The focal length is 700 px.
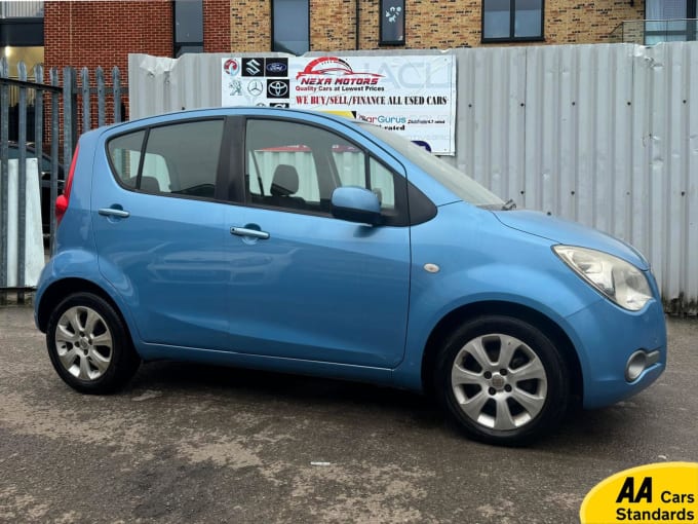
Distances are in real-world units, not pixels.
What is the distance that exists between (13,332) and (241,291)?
3.62 m

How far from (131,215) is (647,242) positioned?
5390mm

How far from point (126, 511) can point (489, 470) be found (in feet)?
5.25

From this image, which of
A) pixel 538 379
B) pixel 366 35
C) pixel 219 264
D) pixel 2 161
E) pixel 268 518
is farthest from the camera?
pixel 366 35

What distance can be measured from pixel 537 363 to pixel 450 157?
14.9 feet

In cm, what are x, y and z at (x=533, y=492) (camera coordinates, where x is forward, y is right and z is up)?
(302, 79, -99)

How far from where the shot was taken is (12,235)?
771cm

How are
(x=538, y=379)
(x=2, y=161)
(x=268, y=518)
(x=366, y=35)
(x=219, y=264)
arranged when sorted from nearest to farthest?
(x=268, y=518) → (x=538, y=379) → (x=219, y=264) → (x=2, y=161) → (x=366, y=35)

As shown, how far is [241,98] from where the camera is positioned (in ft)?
25.7

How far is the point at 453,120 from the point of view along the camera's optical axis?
7.55 m

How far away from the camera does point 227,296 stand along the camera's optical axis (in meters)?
4.00

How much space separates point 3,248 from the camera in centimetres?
764

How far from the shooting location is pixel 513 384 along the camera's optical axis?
343 cm

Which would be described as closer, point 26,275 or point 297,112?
point 297,112

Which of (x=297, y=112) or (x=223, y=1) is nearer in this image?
(x=297, y=112)

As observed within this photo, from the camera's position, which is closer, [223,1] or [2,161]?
[2,161]

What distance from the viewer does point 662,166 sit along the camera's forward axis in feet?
23.8

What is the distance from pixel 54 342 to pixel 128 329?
1.79ft

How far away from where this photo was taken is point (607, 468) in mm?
3314

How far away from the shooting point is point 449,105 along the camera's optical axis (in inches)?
297

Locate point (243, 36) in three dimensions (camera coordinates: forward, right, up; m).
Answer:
(17.22, -2.58, 5.52)

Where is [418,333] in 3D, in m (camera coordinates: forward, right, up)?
(3.58, 0.35, -0.36)

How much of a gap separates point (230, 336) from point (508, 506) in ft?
6.02
